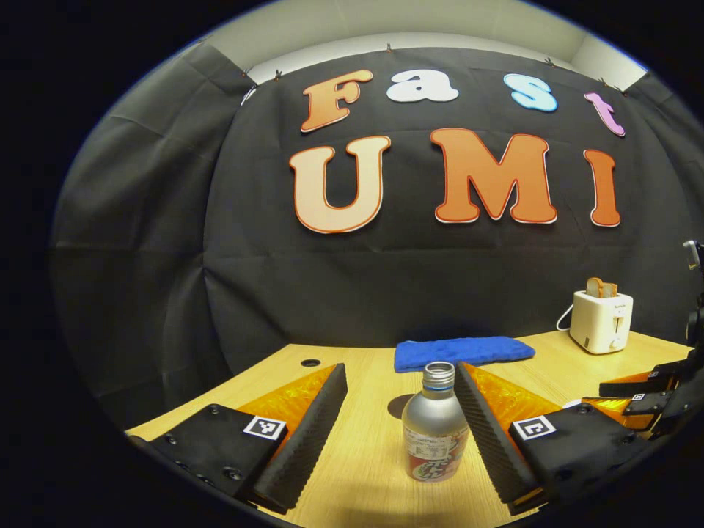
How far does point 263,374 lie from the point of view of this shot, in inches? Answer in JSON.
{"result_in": 18.5}
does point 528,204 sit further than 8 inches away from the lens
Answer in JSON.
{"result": true}
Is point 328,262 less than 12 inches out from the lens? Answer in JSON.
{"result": false}
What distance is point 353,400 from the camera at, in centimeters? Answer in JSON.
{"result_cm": 35.1}
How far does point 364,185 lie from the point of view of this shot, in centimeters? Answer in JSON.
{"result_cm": 57.1}
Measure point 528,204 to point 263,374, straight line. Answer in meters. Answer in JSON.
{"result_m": 0.812}
